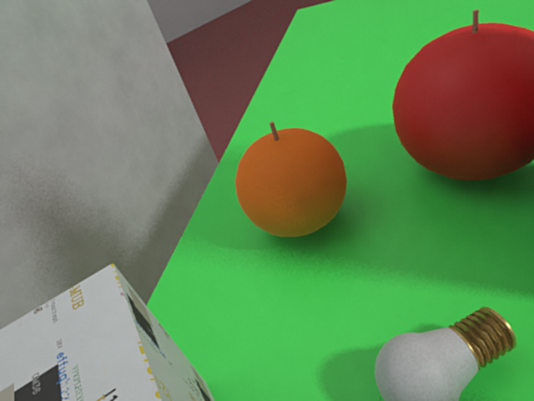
<question>Determine the distance from pixel (468, 337) to the bulb at (441, 357). (Unit: centimeters)</question>
<answer>1.5</answer>
<question>What's the straight distance from pixel (443, 147) over to pixel (165, 73)? (Unit: centimeters)</question>
<answer>59.6</answer>
<question>Tell me the distance from the viewpoint to pixel (262, 174). (Unit: centimeters)</question>
<answer>19.9</answer>
<question>distance from camera to pixel (443, 147)? (Unit: centimeters)</question>
<answer>19.5</answer>
